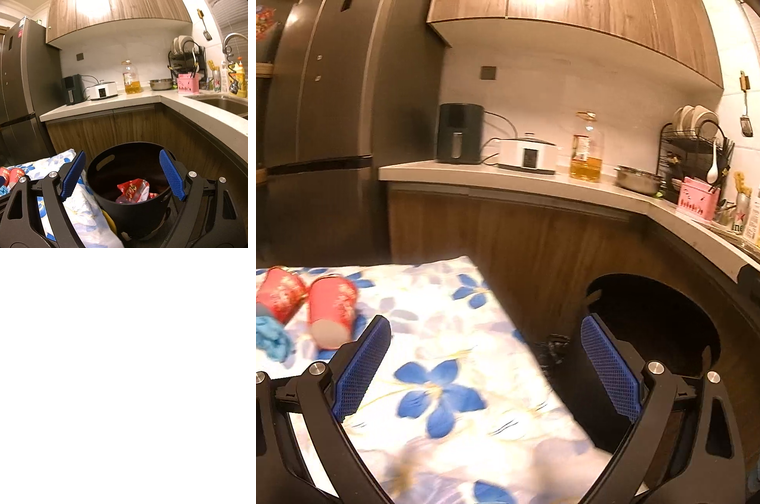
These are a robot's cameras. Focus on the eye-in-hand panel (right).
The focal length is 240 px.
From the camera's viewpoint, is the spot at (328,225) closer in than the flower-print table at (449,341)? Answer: No.
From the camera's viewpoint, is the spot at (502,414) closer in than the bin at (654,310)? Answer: Yes.
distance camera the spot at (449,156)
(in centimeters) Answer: 98 centimeters.
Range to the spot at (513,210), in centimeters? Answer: 80 centimeters.
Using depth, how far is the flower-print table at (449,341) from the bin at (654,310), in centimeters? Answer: 34 centimeters.
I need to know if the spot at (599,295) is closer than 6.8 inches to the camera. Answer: No.
